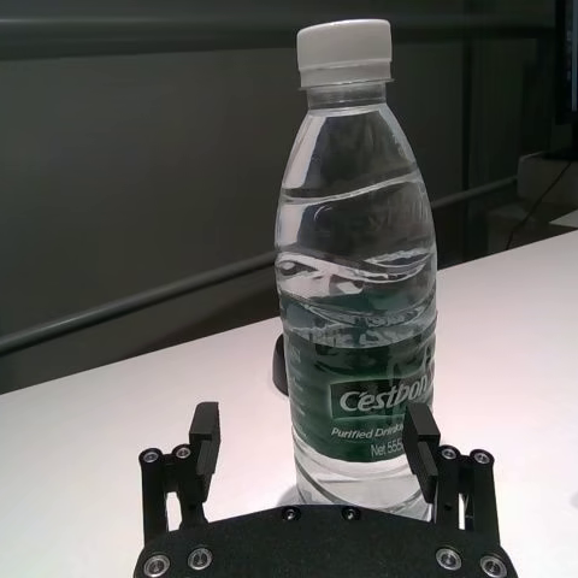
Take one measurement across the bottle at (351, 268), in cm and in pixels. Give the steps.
Physical span ~ 6.1 cm
Edges: (274, 268), (436, 270)
Span in pixels = sqrt((436 - 274)**2 + (270 - 268)**2) = 162 px
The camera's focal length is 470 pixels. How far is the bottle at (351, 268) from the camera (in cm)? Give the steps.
Depth = focal length * physical span / span in pixels = 470 * 6.1 / 162 = 17.7 cm
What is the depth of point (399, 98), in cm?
112.3
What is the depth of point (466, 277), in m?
0.540
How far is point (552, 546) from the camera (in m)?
0.222
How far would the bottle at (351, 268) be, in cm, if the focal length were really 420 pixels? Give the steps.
Depth = focal length * physical span / span in pixels = 420 * 6.1 / 162 = 15.8 cm
